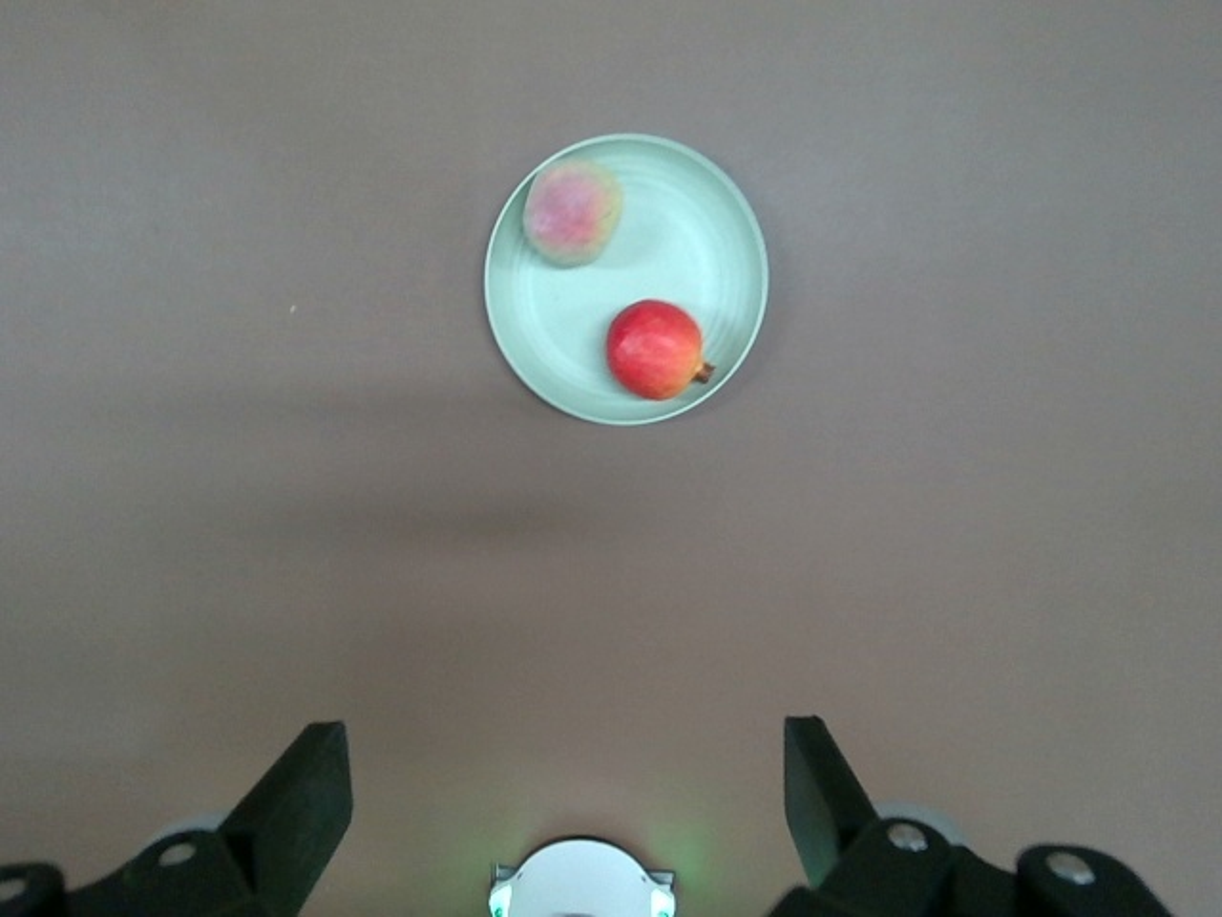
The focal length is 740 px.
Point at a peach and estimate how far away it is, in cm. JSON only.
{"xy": [569, 213], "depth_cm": 52.8}
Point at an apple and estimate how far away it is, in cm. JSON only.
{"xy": [653, 348], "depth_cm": 54.8}
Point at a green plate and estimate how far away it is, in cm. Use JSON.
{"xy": [716, 213], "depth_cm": 58.2}
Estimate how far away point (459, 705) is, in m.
0.704
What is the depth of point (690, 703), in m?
0.697
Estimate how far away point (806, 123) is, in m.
0.574
